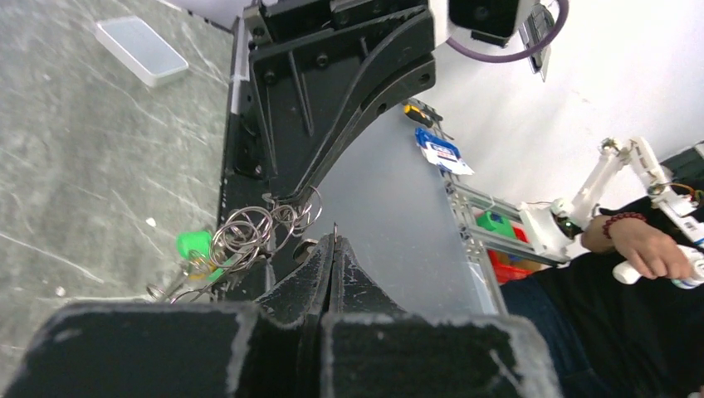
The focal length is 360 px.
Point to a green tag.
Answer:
(195, 245)

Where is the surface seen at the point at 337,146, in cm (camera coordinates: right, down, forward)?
(-0.7, -2.8, 18.3)

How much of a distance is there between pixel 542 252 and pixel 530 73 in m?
0.73

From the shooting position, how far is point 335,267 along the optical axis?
4.18 inches

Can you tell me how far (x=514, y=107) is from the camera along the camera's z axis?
142.5cm

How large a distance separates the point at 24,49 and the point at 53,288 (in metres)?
0.30

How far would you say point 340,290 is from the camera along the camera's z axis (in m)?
0.09

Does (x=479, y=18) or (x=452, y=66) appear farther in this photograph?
(x=452, y=66)

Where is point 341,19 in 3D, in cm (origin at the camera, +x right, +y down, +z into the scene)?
(-0.5, -9.3, 18.3)

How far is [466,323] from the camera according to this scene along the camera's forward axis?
0.03 metres

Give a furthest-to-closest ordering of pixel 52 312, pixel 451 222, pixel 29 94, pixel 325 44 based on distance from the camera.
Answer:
pixel 451 222 > pixel 29 94 > pixel 52 312 > pixel 325 44

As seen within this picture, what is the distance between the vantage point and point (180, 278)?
386 millimetres

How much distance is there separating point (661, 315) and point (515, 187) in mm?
1252

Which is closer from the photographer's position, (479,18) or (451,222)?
(479,18)

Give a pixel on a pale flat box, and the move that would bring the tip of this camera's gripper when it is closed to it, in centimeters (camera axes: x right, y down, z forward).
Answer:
[143,51], offset (-28.6, -22.8, 34.9)

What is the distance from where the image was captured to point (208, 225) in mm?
442

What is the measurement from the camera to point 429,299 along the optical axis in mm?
606

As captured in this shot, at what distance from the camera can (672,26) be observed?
1208mm

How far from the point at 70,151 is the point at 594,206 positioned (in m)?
1.06
